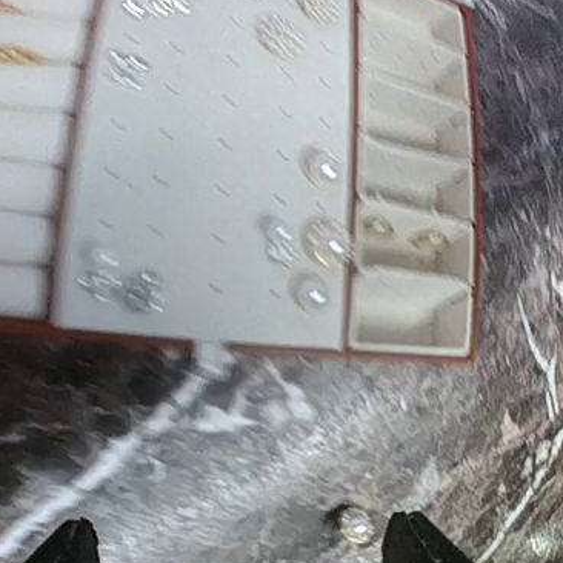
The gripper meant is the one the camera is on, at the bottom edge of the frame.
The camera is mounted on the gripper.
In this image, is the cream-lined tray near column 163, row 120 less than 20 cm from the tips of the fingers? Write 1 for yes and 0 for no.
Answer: 1
